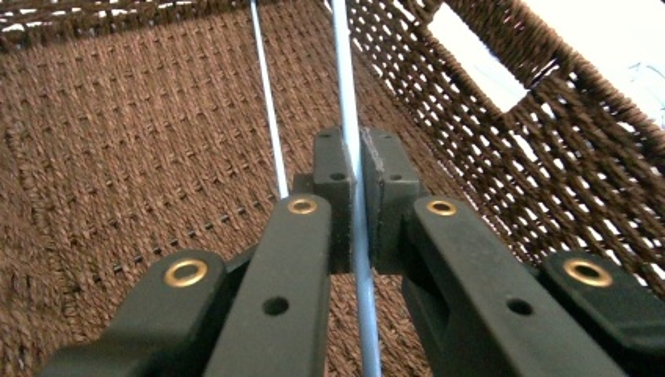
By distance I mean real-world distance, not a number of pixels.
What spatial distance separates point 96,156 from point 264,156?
0.100 m

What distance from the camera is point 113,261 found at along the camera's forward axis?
0.181 m

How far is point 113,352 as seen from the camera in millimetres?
45

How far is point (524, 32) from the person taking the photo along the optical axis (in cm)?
17.7

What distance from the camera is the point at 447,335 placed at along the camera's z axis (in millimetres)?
65

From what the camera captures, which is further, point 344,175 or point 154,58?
point 154,58

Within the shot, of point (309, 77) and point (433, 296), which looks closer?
point (433, 296)

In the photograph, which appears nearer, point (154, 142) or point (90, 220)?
point (90, 220)

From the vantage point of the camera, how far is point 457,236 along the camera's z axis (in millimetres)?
70

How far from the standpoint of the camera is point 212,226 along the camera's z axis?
7.93 inches

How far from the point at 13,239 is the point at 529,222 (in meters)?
0.297

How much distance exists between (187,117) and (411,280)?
0.662 feet

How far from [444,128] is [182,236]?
194mm

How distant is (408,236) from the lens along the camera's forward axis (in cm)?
8.4

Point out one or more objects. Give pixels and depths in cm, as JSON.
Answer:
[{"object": "basket floor", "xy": [134, 157], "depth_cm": 21.0}]

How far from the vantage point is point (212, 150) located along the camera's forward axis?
22.4 centimetres

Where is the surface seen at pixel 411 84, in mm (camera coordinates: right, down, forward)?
(61, -81, 264)

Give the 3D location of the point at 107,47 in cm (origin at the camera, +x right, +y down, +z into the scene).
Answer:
(-16.1, -10.1, 24.2)
